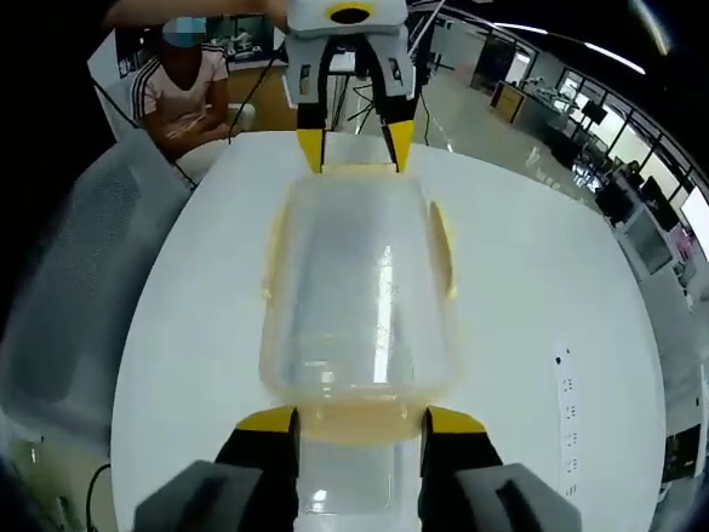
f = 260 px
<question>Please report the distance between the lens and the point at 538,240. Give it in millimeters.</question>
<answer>411 millimeters or so.</answer>
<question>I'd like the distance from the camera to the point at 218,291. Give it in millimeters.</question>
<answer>The camera is 275 millimeters from the point at 218,291.</answer>
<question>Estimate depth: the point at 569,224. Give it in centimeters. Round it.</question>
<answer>I'd say 48 centimeters.</answer>
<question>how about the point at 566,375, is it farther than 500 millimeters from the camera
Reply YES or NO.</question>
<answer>NO.</answer>
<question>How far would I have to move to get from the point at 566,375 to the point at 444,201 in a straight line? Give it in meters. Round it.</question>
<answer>Approximately 0.36 meters.</answer>
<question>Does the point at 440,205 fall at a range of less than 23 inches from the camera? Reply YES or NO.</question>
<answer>YES.</answer>
